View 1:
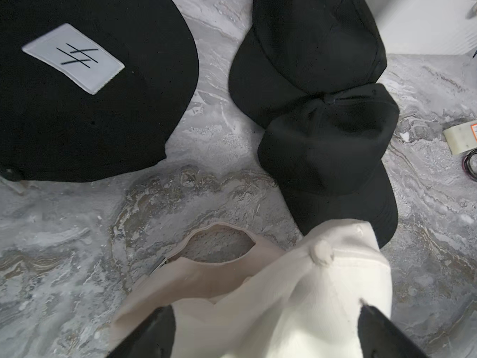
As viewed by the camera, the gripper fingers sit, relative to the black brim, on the left.
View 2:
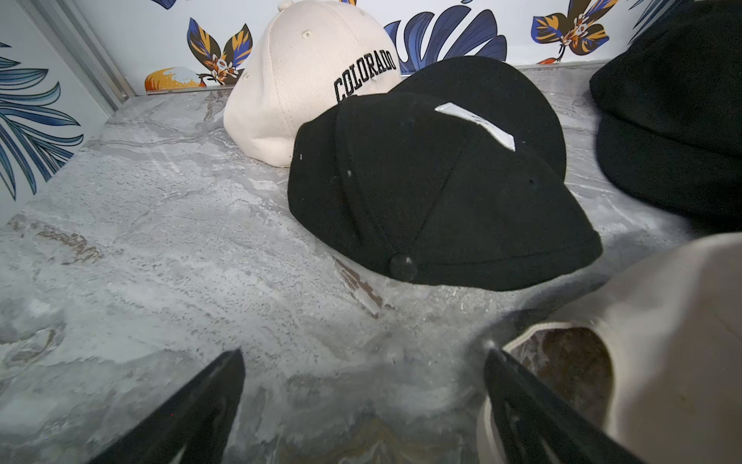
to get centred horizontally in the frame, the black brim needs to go left.
